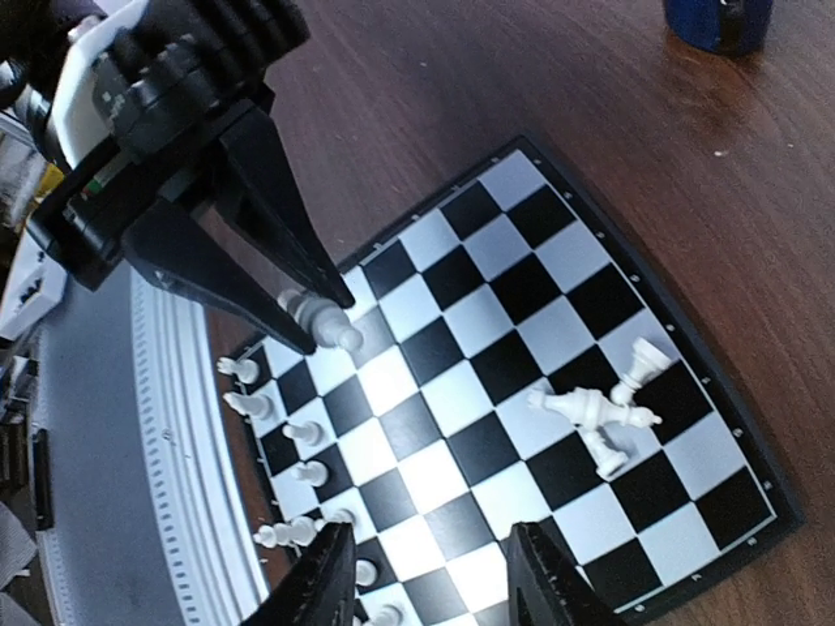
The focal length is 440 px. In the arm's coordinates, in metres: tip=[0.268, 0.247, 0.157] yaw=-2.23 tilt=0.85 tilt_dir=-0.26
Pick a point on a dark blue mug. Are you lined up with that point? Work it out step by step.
Dark blue mug: at (723, 26)
Where the gripper would land, going straight down: (539, 498)
Error right in the picture: about 0.172 m
Error up in the picture: about 0.262 m
Picture right, in the arm's axes = (cos(yaw), sin(yaw)) = (cos(-2.23), sin(-2.23)) = (-0.612, -0.790)
Picture up, in the arm's axes = (-sin(yaw), cos(yaw)) = (0.790, -0.612)
Move = error right * picture right + error up * picture up = 0.172 * (-0.612, -0.790) + 0.262 * (0.790, -0.612) = (0.102, -0.296) m
Target = tip + move = (0.268, 0.247) + (0.102, -0.296) = (0.370, -0.049) m
Distance to move = sqrt(0.102^2 + (-0.296)^2) = 0.313 m
Lined up (within 0.02 m)? 0.313 >= 0.02, so no
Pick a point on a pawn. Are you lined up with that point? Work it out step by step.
Pawn: at (244, 368)
Where the gripper would land, going straight down: (539, 498)
Error right in the picture: about -0.200 m
Error up in the picture: about 0.085 m
Picture right, in the arm's axes = (cos(yaw), sin(yaw)) = (cos(-2.23), sin(-2.23)) = (-0.612, -0.790)
Picture up, in the arm's axes = (-sin(yaw), cos(yaw)) = (0.790, -0.612)
Move = error right * picture right + error up * picture up = -0.200 * (-0.612, -0.790) + 0.085 * (0.790, -0.612) = (0.190, 0.106) m
Target = tip + move = (0.268, 0.247) + (0.190, 0.106) = (0.458, 0.353) m
Distance to move = sqrt(0.190^2 + 0.106^2) = 0.218 m
Lined up (within 0.02 m)? 0.218 >= 0.02, so no
